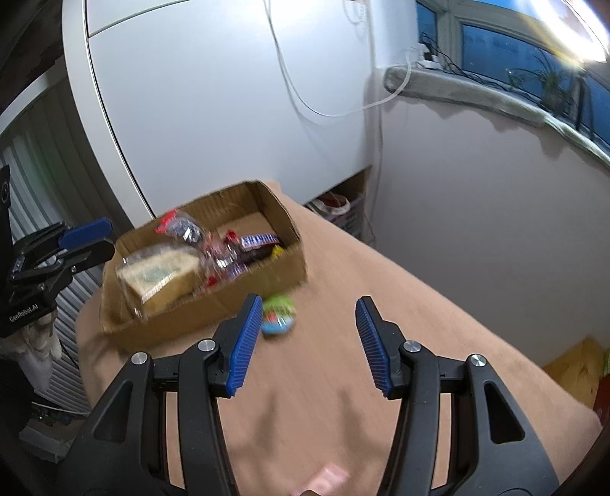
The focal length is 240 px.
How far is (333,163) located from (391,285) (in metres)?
0.433

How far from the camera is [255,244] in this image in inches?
10.71

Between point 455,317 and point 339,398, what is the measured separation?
14.8cm

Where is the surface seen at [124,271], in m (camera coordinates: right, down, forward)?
(-0.204, 0.033, 0.204)

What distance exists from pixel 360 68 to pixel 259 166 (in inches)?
14.88

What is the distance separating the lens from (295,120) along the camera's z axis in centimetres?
45.1

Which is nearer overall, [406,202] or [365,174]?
[406,202]

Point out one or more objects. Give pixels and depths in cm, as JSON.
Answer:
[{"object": "green-and-blue snack packet", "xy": [279, 314], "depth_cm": 22.5}, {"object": "brown-covered bench", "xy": [427, 318], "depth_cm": 21.5}, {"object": "white cabinet", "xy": [229, 95], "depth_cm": 33.4}]

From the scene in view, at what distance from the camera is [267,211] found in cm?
34.5

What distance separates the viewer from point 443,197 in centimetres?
56.8

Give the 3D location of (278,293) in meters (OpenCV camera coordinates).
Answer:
(-0.031, 0.058, 0.259)

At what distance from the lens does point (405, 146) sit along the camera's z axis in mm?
584

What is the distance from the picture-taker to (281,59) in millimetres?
349

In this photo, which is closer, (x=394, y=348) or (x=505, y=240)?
(x=394, y=348)

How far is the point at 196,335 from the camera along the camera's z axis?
23.2 cm

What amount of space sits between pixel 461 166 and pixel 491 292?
401mm

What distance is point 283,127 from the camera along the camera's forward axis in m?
0.442

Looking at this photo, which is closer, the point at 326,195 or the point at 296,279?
the point at 296,279
